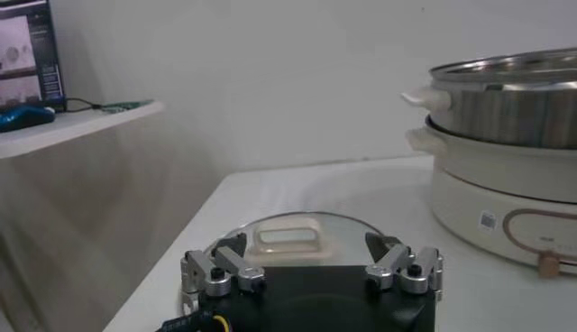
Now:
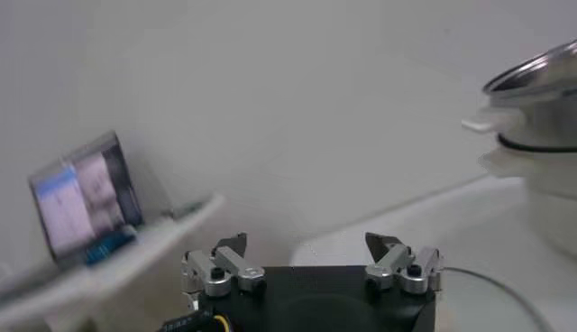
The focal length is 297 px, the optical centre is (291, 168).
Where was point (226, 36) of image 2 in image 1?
out of view
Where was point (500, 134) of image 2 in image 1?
[429, 114]
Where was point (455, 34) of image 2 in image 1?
[429, 17]
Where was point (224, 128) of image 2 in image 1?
[180, 35]
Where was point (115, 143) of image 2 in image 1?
[45, 10]
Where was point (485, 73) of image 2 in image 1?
[440, 64]
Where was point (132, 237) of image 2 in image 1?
[48, 117]
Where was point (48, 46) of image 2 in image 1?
out of view
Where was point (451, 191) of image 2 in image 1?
[377, 161]
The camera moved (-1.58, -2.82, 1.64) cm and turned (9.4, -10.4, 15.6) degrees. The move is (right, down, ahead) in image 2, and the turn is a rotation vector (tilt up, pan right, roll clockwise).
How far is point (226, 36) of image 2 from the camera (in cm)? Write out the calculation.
Same point in image 1: out of view, so can't triangulate
Depth by eye ≈ 69.0 cm
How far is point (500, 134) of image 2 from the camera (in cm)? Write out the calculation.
Same point in image 1: (429, 114)
Lens distortion: small
With the camera's turn undone = (429, 114) rotated by (-9.4, 10.4, -15.6) degrees = (480, 115)
Shift in x = 480 − 500 = -20 px
Pixels from centre = 480 − 291 = 189 px
Depth = (focal length × move right − pixels from centre × move ahead) / shift = (297 × (-1.58) − 189 × 1.64) / (-20) = (-469.26 − 309.96) / (-20) = -779.22 / (-20) = 39.0 cm
